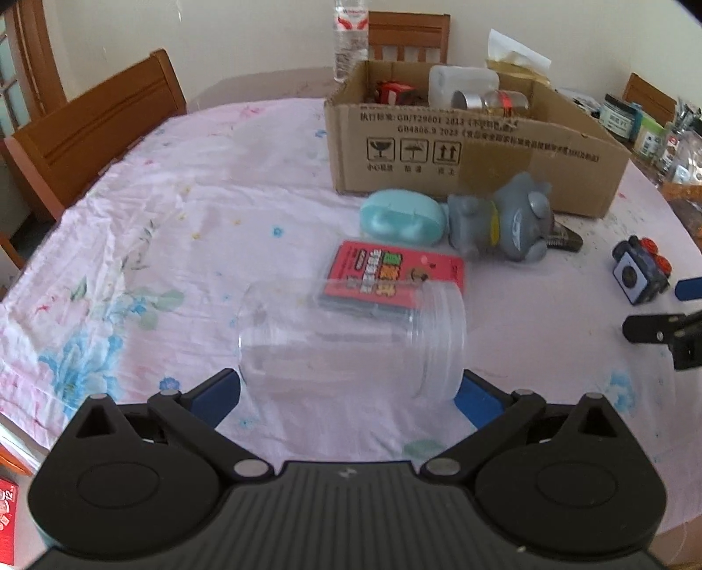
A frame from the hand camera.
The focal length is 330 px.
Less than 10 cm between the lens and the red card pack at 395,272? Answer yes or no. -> no
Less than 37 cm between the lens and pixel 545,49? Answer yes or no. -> no
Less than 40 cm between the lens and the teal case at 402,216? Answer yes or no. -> yes
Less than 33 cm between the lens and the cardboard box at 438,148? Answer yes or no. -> yes
